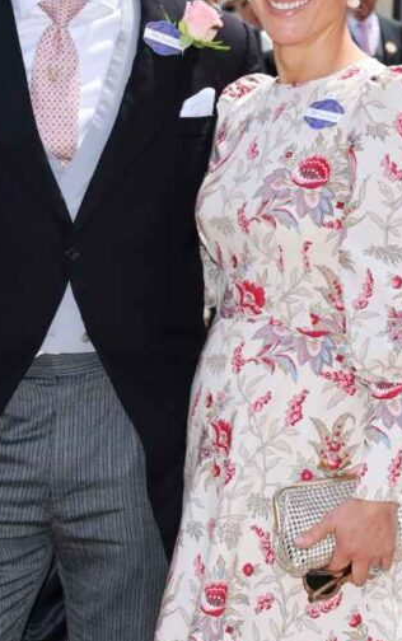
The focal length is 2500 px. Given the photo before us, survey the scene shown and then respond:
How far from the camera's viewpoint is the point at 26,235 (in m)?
3.91

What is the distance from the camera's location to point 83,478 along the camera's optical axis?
3936mm

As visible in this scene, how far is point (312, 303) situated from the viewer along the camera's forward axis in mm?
3734

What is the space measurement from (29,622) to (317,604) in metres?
0.61

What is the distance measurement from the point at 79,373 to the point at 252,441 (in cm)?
35

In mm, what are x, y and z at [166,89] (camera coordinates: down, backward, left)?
(-367, -3995, 56)

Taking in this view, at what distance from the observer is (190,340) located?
4.02 metres

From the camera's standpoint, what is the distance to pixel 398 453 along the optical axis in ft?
12.1

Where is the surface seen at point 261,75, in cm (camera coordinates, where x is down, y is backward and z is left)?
(-39, -403, -10)

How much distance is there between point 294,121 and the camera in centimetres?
375

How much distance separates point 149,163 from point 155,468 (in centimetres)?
48

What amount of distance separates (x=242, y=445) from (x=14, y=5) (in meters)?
0.83

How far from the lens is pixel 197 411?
153 inches

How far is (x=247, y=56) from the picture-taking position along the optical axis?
4.15 metres

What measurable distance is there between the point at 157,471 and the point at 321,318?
16.3 inches

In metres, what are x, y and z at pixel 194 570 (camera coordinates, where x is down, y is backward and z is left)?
(0.38, -3.81, 0.01)

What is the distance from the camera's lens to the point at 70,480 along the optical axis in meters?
3.94

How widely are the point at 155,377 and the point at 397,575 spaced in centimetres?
51
